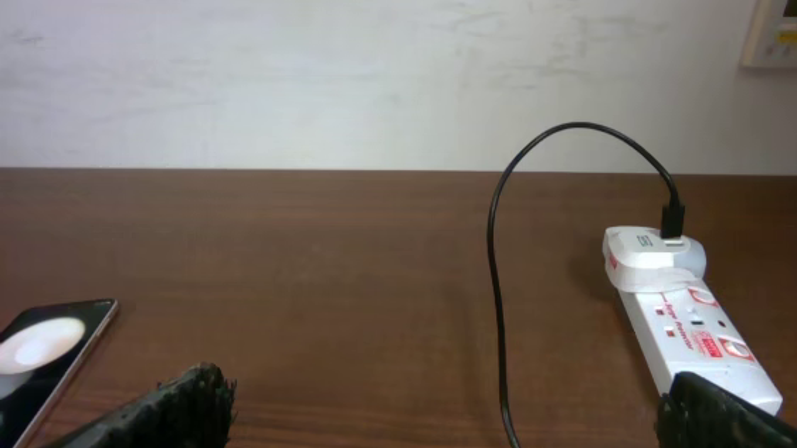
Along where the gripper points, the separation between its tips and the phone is 8 in.
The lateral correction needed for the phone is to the left.
